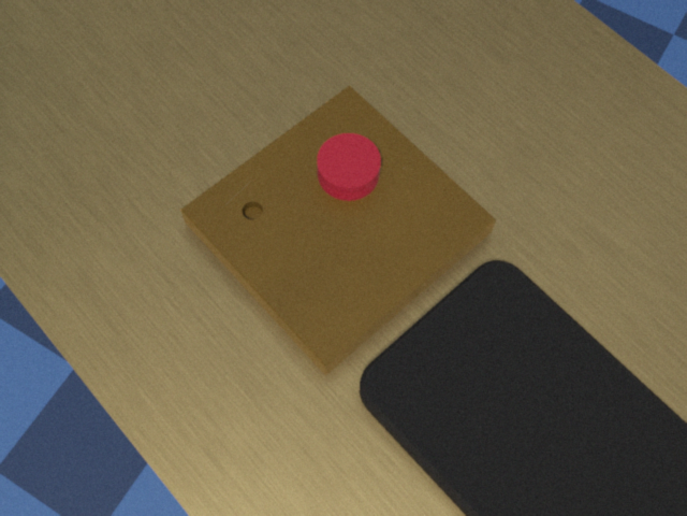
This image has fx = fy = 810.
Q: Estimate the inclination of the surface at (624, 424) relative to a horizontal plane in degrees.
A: 0 deg
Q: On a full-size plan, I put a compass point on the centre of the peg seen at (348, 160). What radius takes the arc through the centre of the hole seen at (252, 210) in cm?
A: 4 cm
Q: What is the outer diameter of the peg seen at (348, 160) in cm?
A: 2 cm
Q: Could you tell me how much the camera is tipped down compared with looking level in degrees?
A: 65 deg
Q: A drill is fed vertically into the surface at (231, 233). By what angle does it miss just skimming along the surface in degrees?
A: 90 deg
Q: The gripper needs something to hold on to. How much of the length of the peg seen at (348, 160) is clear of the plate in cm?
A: 1 cm
